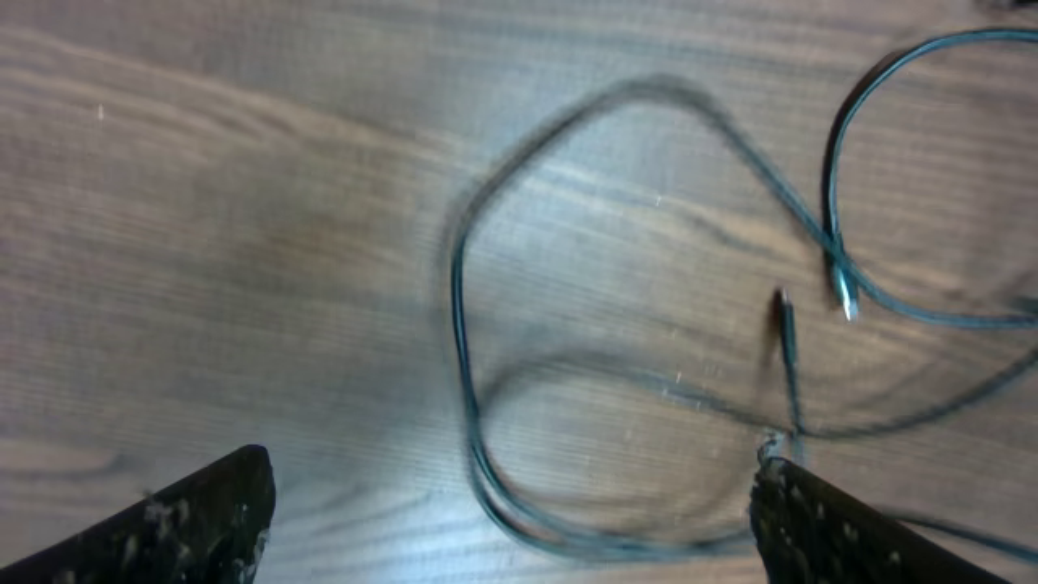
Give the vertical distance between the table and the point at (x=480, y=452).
about 0.0 inches
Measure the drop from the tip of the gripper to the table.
about 5.8 inches
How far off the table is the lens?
about 9.2 inches
